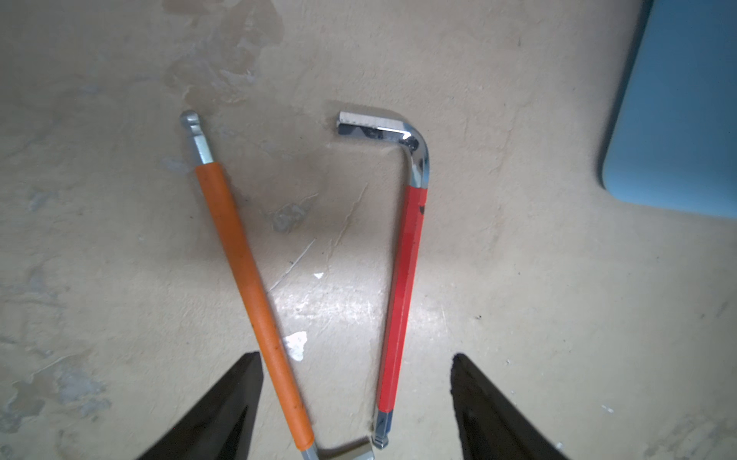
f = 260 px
From the middle of the image, which direction, right or left, should a sideways sweep go so that it reaches the border having never met the orange key at pixel (x=247, y=270)?
Answer: Right.
To move the view from the red key at pixel (x=402, y=286) over to the orange key at pixel (x=247, y=270), should the frame pan right or left?
Answer: Left.
